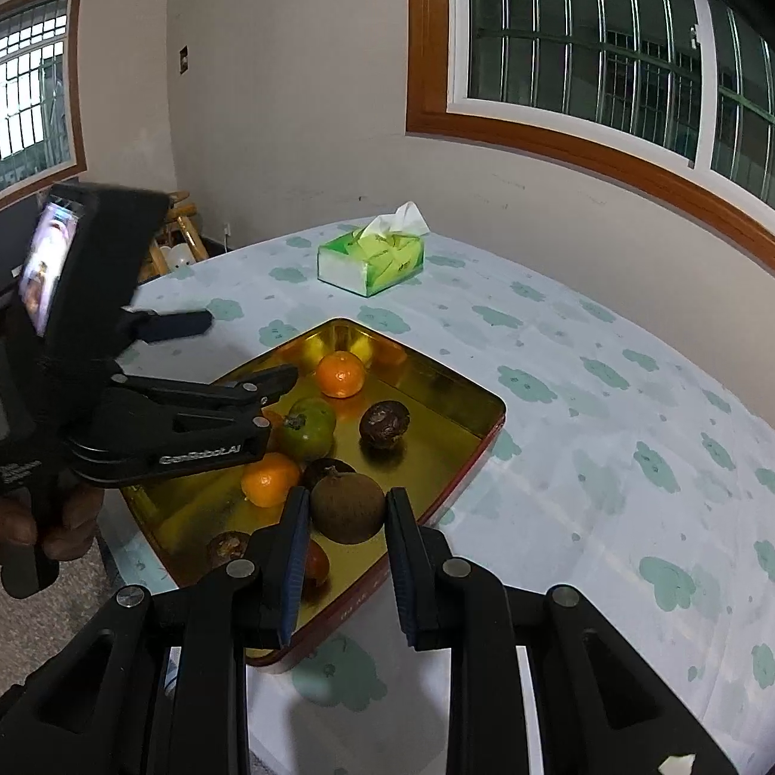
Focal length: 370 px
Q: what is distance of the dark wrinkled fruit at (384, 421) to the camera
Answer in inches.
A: It's roughly 10.6 in from the lens.
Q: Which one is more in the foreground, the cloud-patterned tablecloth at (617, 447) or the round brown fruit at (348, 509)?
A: That would be the round brown fruit.
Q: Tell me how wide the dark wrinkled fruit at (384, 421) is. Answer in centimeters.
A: Close to 3.3 cm.
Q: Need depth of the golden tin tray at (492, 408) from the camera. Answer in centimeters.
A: Somewhere near 25.8 cm.
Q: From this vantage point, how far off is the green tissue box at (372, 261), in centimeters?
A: That's 44.0 cm.
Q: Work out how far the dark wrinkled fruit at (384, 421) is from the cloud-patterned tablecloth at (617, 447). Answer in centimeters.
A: I'd say 23.0 cm.
